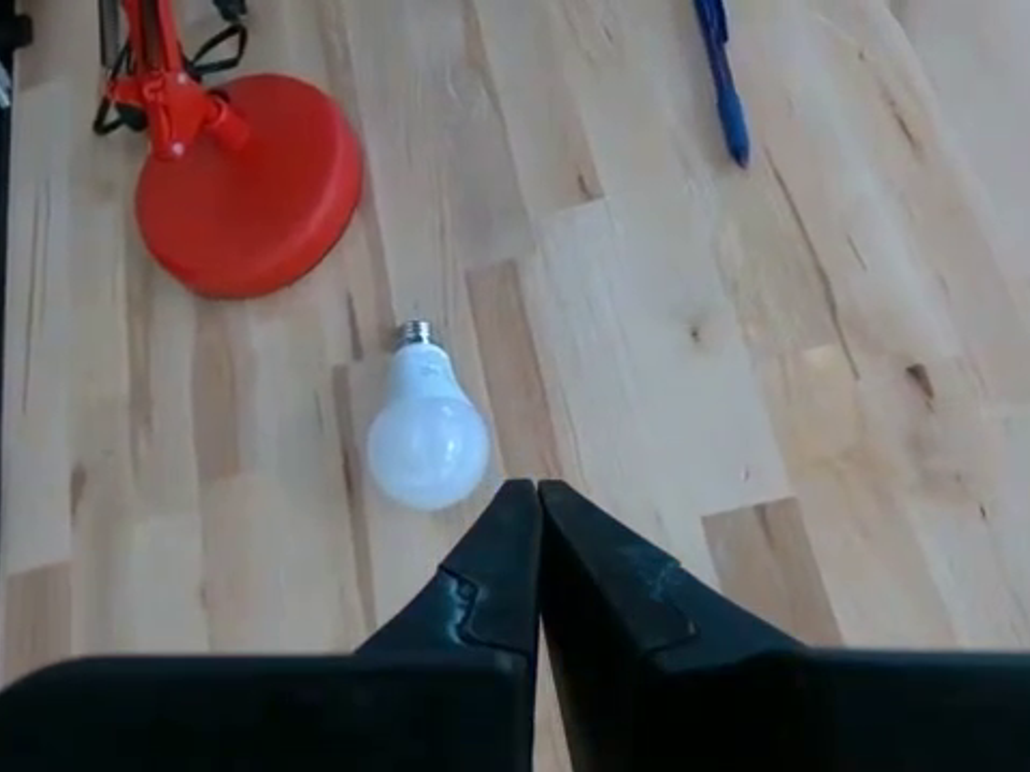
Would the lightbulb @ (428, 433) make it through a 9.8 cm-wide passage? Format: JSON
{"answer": true}
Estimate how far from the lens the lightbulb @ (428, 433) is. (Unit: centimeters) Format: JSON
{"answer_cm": 31.7}
